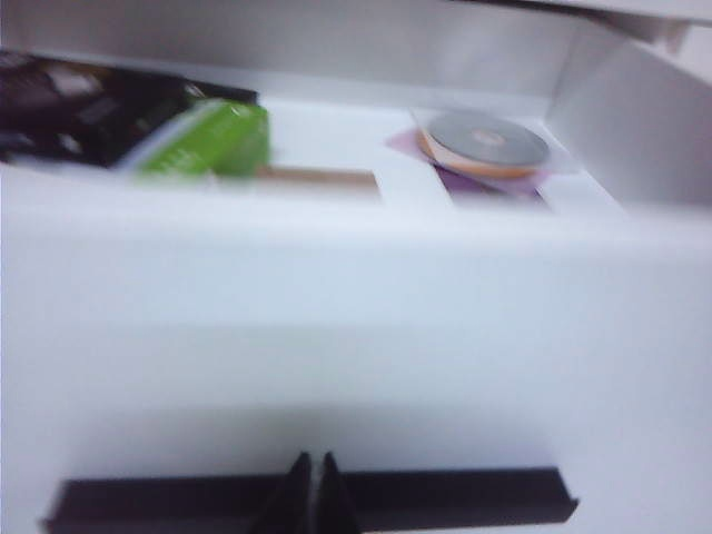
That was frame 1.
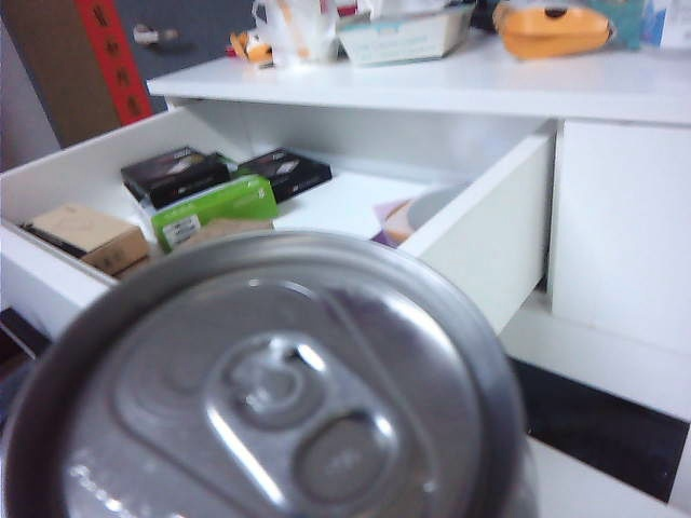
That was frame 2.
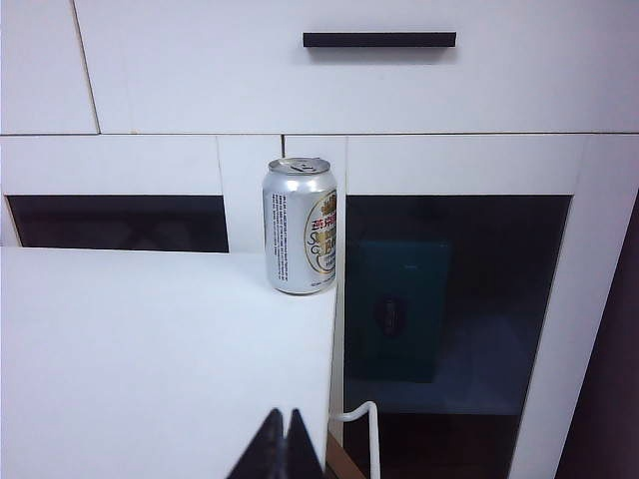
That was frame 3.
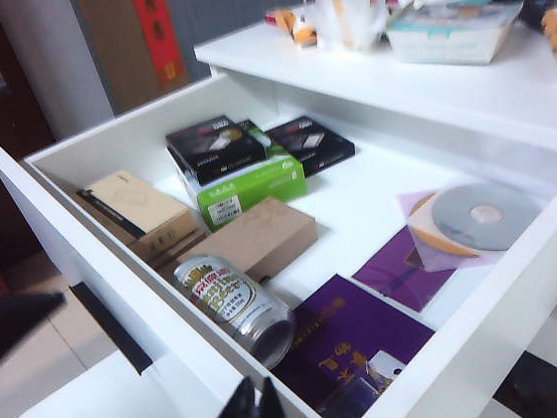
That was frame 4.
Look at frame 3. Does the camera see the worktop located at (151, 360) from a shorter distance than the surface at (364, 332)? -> yes
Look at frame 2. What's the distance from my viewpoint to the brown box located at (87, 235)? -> It's about 489 mm away.
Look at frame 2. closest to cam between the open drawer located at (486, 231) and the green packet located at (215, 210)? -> I'd say the open drawer.
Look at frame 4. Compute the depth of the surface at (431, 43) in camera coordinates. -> It's about 494 mm away.
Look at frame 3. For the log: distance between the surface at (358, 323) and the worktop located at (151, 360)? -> Around 345 mm.
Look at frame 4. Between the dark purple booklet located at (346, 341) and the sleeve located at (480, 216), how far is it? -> It comes to 212 mm.
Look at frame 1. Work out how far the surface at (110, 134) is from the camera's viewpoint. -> 261 mm.
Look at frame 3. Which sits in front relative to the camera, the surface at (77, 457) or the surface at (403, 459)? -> The surface at (77, 457) is closer.
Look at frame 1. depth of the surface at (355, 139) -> Estimated at 454 mm.
